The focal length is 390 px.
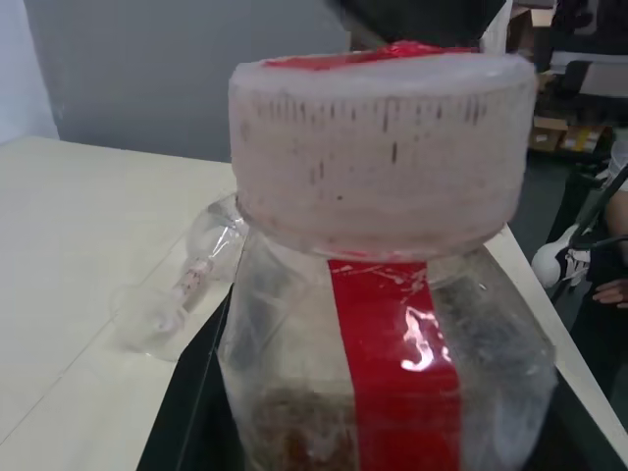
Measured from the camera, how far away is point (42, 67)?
0.659 metres

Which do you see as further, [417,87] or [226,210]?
[226,210]

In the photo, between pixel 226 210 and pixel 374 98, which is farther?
pixel 226 210

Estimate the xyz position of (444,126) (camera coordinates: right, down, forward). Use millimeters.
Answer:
(20, -17, 59)

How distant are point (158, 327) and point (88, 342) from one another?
4.03 inches

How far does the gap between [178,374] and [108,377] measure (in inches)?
9.87

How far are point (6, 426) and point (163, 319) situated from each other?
0.119 m

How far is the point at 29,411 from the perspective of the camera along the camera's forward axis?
24.5cm

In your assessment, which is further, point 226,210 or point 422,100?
point 226,210

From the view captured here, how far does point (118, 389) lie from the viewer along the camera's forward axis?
0.264 meters

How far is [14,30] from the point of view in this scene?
63.0 cm

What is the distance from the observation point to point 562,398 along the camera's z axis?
0.066 metres

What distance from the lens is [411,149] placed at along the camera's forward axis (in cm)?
6.1

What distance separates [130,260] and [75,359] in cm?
12.5

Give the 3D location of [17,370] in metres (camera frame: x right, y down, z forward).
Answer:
(-0.209, 0.093, 0.268)

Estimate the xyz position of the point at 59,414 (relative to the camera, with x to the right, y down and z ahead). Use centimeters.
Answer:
(-16.4, 11.4, 24.5)

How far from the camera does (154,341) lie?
11.30 inches

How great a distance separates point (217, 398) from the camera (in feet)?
0.203

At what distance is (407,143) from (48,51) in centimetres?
80.6

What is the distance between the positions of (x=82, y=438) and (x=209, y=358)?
23.2cm

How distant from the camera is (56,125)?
72.2cm
